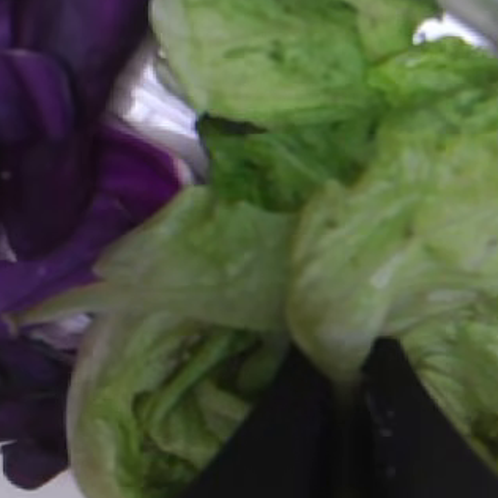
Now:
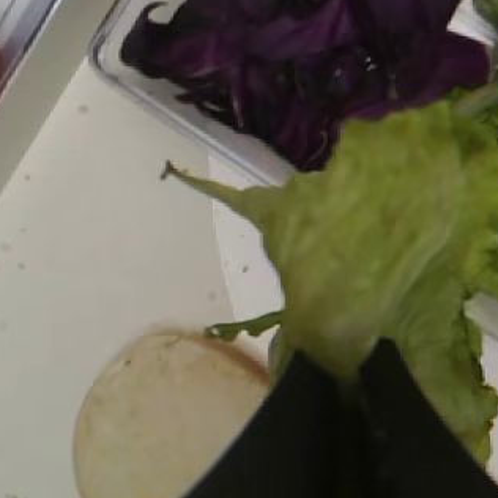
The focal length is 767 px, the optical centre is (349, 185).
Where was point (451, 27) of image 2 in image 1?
[125, 111]
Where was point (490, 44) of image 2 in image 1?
[196, 149]
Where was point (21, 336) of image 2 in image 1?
out of view
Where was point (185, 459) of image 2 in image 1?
out of view
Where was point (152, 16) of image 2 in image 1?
out of view
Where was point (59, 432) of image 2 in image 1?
out of view
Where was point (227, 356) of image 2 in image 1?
out of view
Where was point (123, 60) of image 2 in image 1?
out of view
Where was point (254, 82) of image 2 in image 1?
out of view
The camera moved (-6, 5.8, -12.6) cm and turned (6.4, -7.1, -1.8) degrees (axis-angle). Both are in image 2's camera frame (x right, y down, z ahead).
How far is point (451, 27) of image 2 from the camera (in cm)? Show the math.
Match in image 1: (125, 111)
Lens distortion: small
Corrected for the turn = (125, 111) rotated by (-6.4, 7.1, 1.8) degrees = (227, 193)
Shift in x = 227 - 451 = -224 px
Pixels from centre = 227 - 349 = -122 px
Depth = (focal length * move right - pixels from centre * move ahead) / shift = (767 * (-6) - (-122) * (-12.6)) / (-224) = (-4602 - 1537.2) / (-224) = -6139.2 / (-224) = 27.4 cm
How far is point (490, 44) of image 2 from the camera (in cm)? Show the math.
Match in image 1: (196, 149)
Lens distortion: small
Corrected for the turn = (196, 149) rotated by (-6.4, 7.1, 1.8) degrees = (293, 232)
Shift in x = 293 - 490 = -197 px
Pixels from centre = 293 - 349 = -56 px
Depth = (focal length * move right - pixels from centre * move ahead) / shift = (767 * (-6) - (-56) * (-12.6)) / (-197) = (-4602 - 705.6) / (-197) = -5307.6 / (-197) = 26.9 cm
